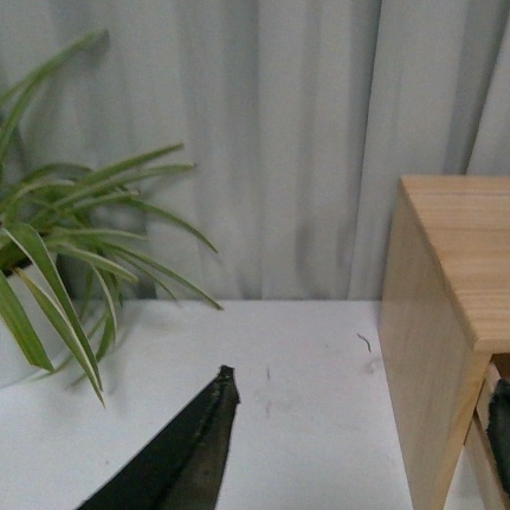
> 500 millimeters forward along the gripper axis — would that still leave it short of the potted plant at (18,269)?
no
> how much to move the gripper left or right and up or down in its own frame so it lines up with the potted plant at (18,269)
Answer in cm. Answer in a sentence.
The sideways and vertical offset from the gripper's axis to the potted plant at (18,269) is 27.9 centimeters to the left and 14.0 centimeters down.
